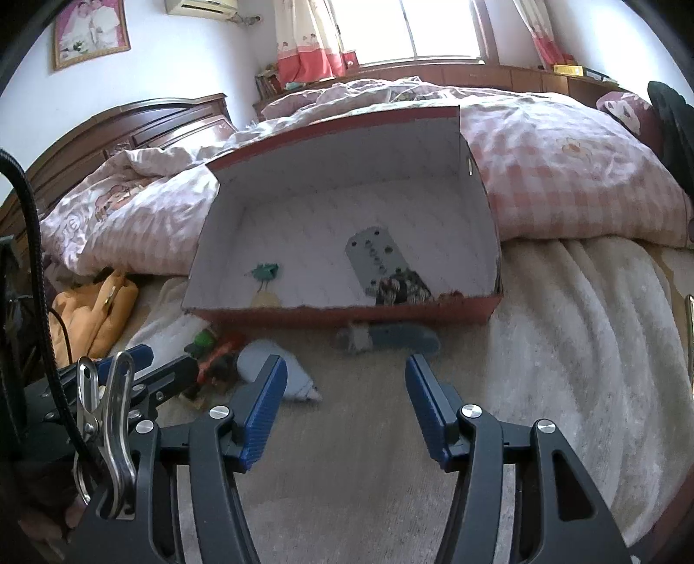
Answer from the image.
Is the surface at (x=375, y=518) more in the foreground than the surface at (x=181, y=347)? (yes/no)

Yes

Looking at this photo, would you say the surface at (x=505, y=225) is nearer to the camera than the surface at (x=215, y=138)? (yes/no)

Yes

Depth of the surface at (x=240, y=155) from the viewer?

24.4 cm

